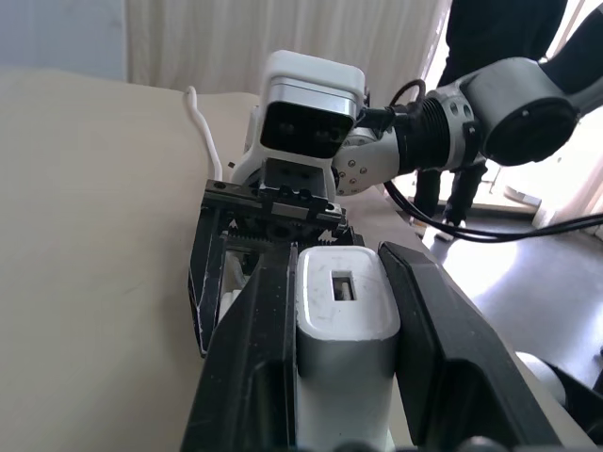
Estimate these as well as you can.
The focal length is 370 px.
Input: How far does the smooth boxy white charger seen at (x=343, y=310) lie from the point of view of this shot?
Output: It's roughly 7.7 cm from the lens.
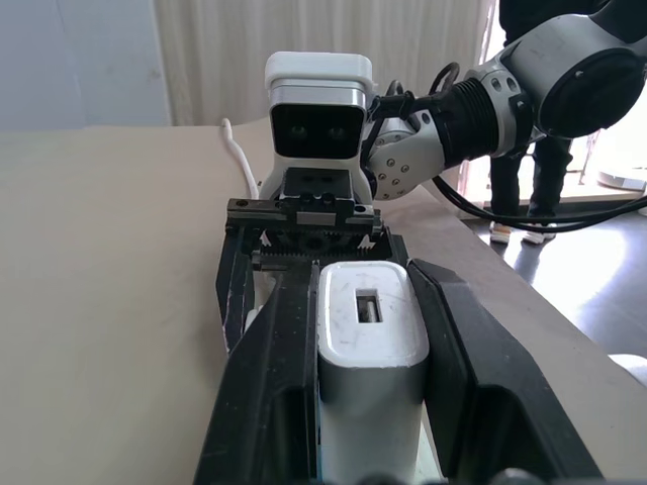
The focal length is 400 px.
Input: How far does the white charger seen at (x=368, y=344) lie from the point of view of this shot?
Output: It's roughly 7.6 cm from the lens.
